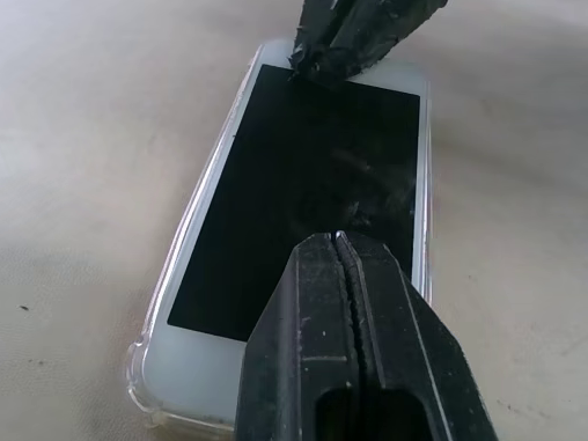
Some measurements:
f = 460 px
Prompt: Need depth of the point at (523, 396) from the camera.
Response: 9.4cm

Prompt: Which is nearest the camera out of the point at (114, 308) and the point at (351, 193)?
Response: the point at (114, 308)

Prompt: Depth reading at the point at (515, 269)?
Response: 11.5cm

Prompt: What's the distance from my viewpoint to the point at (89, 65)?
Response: 14.6cm

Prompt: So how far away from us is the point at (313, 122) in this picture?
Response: 13.1cm

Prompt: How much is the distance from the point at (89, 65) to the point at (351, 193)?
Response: 9.5cm

